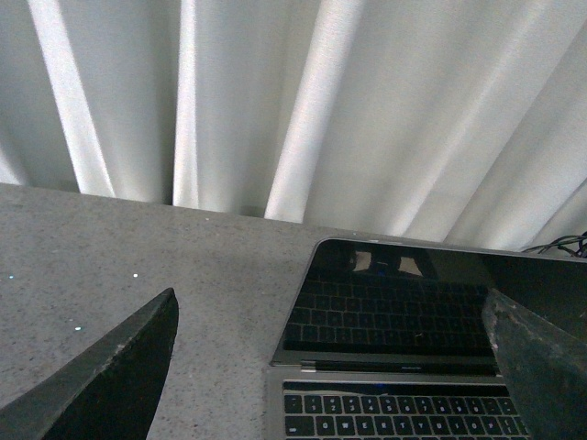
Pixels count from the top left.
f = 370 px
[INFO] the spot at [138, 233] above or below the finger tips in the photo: above
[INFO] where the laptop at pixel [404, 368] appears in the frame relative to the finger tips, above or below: below
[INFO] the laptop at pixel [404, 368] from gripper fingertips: 33.2 centimeters
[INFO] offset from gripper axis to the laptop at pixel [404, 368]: 10.9 centimeters to the right, then 25.6 centimeters down
